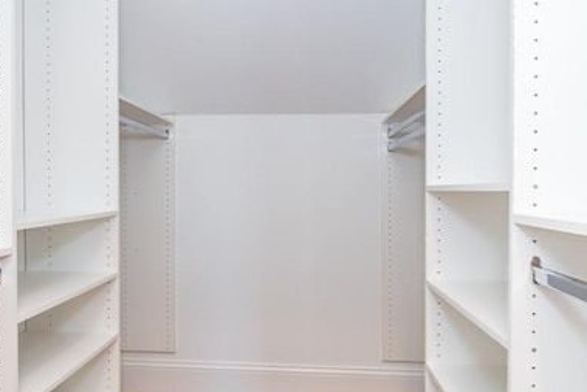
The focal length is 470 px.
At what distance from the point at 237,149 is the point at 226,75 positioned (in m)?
0.38

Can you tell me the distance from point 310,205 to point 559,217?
151 cm

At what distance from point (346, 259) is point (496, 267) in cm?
83

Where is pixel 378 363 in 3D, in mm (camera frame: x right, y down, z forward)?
(386, 765, 2250)

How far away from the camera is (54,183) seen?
1614mm

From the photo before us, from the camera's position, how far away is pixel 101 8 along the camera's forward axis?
1.55 meters

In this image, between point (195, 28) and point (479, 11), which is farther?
point (195, 28)

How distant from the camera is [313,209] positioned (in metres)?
2.28

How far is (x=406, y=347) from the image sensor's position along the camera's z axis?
2.24 metres

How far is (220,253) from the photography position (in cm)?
230

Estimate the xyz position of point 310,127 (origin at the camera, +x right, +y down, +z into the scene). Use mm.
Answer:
(78, -334, 2265)

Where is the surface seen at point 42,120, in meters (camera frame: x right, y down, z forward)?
(-0.89, -0.27, 1.60)

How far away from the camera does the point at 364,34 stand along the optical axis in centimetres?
193

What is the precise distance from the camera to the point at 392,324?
225cm

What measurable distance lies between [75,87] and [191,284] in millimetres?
1117

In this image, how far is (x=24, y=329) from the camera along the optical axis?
5.69ft

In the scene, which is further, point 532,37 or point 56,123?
point 56,123

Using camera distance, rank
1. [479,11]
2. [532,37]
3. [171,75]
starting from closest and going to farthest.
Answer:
1. [532,37]
2. [479,11]
3. [171,75]

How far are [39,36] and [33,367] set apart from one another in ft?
3.57

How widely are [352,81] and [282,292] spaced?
1.04m

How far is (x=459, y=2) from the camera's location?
1413 millimetres

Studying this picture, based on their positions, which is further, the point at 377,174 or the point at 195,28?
the point at 377,174

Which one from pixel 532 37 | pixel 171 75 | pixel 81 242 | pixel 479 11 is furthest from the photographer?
pixel 171 75
